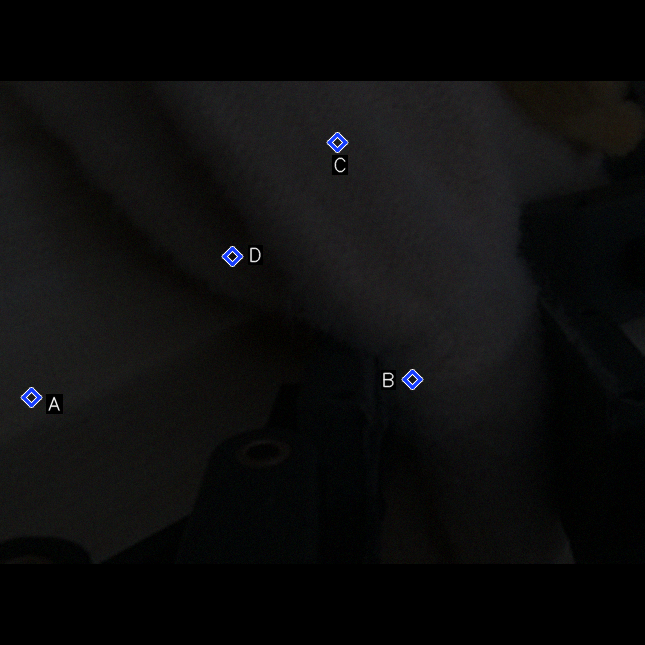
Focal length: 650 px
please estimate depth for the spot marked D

90 mm

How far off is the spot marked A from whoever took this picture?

94 mm

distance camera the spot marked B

84 mm

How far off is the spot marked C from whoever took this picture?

79 mm

